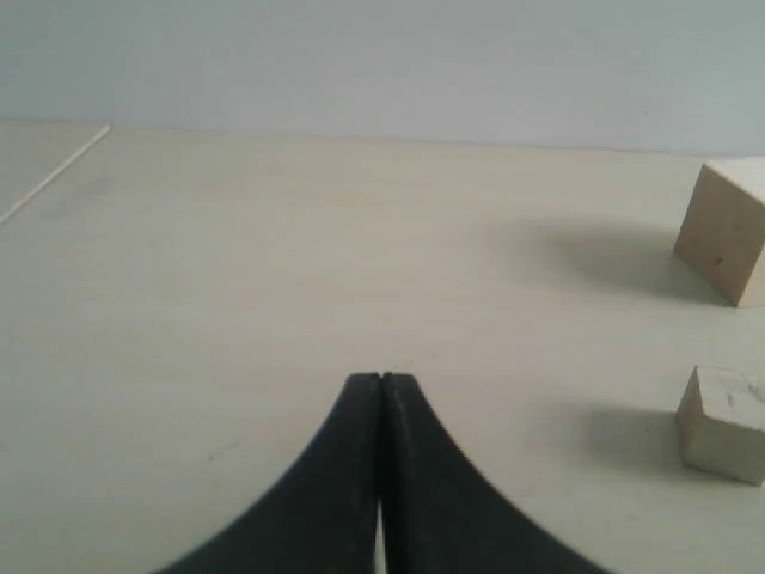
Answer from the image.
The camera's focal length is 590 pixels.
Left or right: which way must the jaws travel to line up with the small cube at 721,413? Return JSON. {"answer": "right"}
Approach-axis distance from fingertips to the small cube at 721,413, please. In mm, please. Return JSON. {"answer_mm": 156}
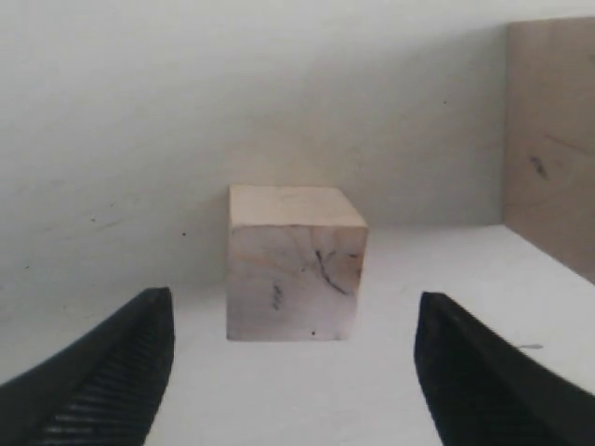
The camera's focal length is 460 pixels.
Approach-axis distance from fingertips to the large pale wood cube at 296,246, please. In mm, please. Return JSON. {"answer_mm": 19}
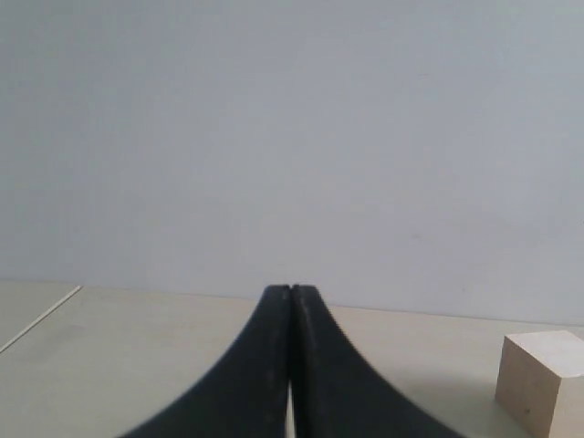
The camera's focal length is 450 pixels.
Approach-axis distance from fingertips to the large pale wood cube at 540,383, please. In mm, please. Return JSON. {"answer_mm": 247}
